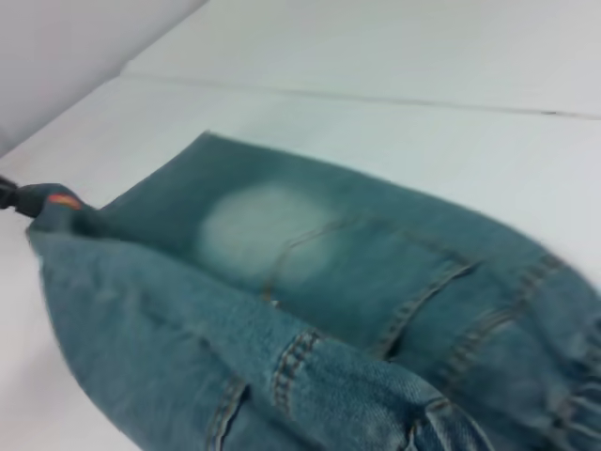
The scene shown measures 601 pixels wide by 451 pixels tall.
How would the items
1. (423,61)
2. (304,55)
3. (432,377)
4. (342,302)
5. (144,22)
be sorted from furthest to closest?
(144,22), (304,55), (423,61), (342,302), (432,377)

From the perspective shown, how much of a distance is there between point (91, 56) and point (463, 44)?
574 mm

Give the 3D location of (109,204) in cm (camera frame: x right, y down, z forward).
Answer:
(-21.1, -2.4, 61.1)

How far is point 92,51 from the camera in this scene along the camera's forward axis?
873 millimetres

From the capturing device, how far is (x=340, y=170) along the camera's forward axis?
497mm

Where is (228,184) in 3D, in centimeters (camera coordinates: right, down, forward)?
(-7.6, -4.1, 55.0)

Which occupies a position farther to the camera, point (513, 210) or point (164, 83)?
point (164, 83)

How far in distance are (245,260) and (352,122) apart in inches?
7.31

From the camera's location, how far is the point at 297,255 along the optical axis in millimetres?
438

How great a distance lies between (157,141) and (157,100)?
0.124 meters

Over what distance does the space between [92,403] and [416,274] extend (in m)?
0.243

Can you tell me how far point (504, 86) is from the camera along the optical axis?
49.9 cm

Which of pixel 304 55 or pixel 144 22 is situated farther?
pixel 144 22

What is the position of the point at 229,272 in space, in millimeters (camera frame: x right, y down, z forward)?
(-62, 36, 454)

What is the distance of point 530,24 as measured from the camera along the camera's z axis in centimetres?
55.9

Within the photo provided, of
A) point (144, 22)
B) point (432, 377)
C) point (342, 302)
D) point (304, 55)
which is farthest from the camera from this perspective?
point (144, 22)

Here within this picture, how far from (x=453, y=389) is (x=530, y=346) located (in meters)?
0.048

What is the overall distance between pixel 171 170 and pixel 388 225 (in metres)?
0.287

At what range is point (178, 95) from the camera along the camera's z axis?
0.770 meters

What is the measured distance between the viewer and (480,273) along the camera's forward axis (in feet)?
1.185

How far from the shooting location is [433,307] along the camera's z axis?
1.165 feet

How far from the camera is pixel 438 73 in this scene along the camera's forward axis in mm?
558

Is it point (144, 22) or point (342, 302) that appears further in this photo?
point (144, 22)
